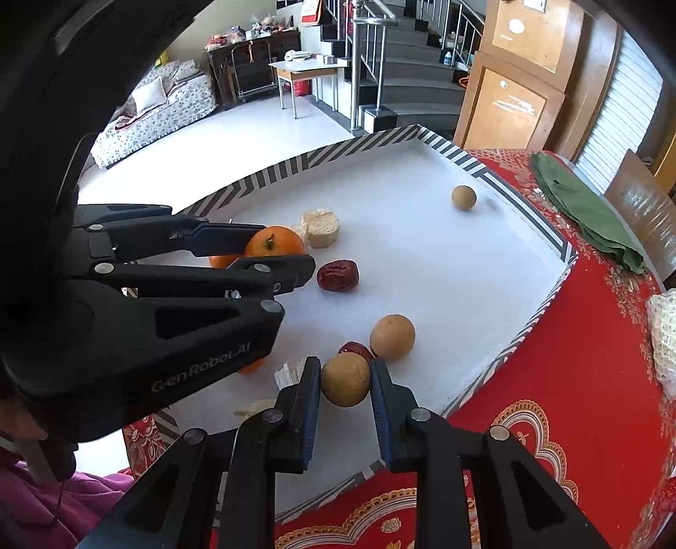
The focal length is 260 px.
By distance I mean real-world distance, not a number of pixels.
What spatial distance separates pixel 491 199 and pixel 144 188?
2305mm

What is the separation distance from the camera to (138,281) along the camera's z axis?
6.1 cm

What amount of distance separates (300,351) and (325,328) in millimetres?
21

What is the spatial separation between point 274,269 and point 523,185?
1.112ft

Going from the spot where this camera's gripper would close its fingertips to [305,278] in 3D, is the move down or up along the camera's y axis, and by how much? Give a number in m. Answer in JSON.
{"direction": "up", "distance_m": 0.049}

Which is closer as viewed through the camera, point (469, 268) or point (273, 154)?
point (469, 268)

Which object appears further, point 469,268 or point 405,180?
point 405,180

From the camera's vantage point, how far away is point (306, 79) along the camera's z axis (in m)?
1.53

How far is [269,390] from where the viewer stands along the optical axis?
147mm

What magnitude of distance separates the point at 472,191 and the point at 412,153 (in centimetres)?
9.4

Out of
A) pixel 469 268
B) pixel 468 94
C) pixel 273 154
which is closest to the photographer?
pixel 469 268

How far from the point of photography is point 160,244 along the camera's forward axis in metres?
0.11

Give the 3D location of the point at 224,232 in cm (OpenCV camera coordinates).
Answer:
(-6.3, -3.7, 13.0)

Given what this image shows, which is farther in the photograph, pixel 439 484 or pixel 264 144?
pixel 264 144

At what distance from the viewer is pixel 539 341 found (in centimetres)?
16.2

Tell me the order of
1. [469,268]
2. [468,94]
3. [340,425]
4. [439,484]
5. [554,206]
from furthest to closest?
[468,94] → [554,206] → [469,268] → [340,425] → [439,484]

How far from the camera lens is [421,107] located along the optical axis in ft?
5.56

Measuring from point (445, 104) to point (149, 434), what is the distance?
111.90 inches

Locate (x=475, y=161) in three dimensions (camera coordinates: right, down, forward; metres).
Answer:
(0.138, -0.141, 0.211)

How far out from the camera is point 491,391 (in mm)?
147

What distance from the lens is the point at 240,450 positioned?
60mm

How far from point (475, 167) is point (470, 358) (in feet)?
0.63

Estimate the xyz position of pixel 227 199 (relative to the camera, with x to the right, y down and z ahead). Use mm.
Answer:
(-95, -85, 194)

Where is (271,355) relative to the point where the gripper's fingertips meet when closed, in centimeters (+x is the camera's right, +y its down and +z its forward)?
(-4.4, -0.2, 2.8)

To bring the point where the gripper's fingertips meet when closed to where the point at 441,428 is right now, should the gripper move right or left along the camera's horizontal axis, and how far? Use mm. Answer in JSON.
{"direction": "right", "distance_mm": 30}

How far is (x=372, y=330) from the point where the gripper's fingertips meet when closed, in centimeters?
3.4

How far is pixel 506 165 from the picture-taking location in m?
0.28
